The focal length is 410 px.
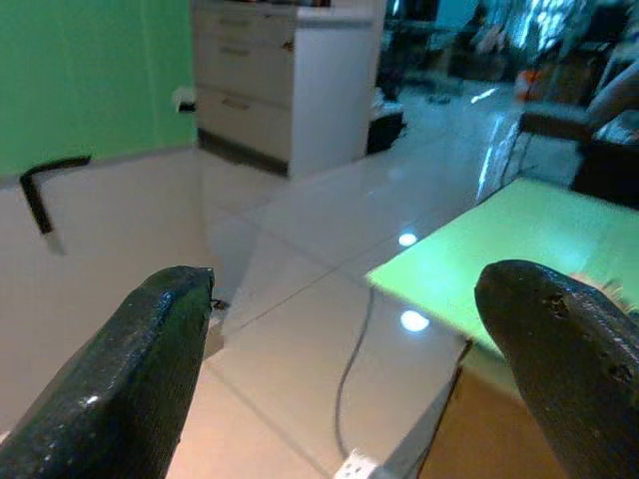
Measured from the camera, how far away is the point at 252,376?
3.084 ft

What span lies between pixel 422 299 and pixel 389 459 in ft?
1.945

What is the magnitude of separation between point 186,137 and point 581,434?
78.3 cm

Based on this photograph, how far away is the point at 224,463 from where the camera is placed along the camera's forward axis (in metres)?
0.779

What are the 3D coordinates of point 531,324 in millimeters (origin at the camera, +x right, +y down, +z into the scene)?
(42, 18, 81)

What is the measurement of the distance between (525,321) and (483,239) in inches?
16.72

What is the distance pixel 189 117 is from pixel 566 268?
2.119ft

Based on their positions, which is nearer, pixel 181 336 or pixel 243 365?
pixel 181 336

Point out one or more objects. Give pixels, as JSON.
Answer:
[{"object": "white cabinet", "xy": [270, 90]}]

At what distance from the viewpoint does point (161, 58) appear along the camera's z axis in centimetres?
65.7

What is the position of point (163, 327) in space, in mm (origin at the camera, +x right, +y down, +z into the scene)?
(-27, 15, 69)

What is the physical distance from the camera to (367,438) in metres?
0.840

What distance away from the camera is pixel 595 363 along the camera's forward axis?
0.215 ft

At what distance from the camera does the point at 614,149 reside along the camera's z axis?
3.045 feet

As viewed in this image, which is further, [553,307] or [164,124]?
[164,124]

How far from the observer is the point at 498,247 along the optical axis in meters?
0.465

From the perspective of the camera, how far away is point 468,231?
0.495 metres
